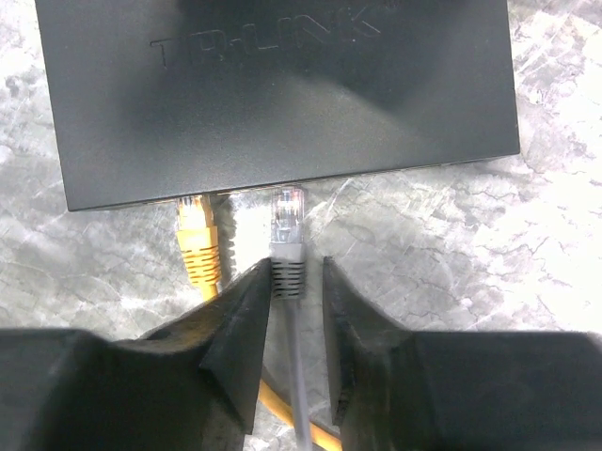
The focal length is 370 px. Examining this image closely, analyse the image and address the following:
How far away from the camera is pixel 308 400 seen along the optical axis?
0.156 metres

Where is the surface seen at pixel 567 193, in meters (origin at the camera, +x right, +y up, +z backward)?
(0.100, 0.012, -0.142)

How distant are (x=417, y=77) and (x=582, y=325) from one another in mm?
116

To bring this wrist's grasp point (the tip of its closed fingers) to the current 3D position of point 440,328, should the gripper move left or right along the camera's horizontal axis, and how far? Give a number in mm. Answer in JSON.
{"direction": "right", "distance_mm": 59}

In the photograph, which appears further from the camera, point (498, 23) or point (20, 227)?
point (20, 227)

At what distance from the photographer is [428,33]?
0.120m

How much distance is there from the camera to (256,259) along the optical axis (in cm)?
15.5

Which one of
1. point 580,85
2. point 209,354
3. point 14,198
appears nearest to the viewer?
point 209,354

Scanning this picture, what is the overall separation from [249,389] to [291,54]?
0.342 feet

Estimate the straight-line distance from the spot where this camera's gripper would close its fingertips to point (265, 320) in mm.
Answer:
29

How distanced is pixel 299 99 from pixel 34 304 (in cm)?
14.9

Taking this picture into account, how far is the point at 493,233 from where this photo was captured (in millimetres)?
145

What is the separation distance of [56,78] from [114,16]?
0.100ft

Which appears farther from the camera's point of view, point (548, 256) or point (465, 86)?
point (548, 256)

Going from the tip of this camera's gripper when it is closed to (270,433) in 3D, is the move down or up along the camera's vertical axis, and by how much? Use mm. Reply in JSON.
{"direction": "down", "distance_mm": 72}

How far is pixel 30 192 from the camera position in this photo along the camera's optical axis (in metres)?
0.162

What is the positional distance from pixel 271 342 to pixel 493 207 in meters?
0.105

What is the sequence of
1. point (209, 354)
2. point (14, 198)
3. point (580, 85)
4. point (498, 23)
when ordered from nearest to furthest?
point (209, 354), point (498, 23), point (580, 85), point (14, 198)

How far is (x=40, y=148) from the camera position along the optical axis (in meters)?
0.160

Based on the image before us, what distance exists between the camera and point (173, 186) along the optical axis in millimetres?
132

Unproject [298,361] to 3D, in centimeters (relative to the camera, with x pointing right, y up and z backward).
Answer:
(-0.4, -5.7, -15.3)

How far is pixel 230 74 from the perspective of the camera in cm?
12.6

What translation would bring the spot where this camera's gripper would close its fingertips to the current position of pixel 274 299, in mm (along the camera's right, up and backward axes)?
(-9, -13, -4)

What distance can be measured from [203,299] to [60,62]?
10.1 centimetres

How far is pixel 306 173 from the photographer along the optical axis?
127 mm

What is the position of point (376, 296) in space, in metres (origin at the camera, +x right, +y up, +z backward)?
(0.028, -0.030, -0.151)

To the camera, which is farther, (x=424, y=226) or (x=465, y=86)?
(x=424, y=226)
